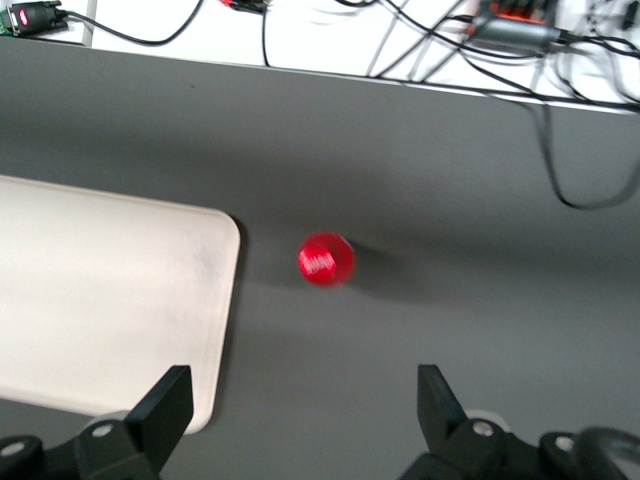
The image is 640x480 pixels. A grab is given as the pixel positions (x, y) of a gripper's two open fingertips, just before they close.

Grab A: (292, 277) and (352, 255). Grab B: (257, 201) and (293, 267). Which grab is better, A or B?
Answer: A

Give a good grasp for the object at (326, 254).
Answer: [[302, 230], [342, 295]]

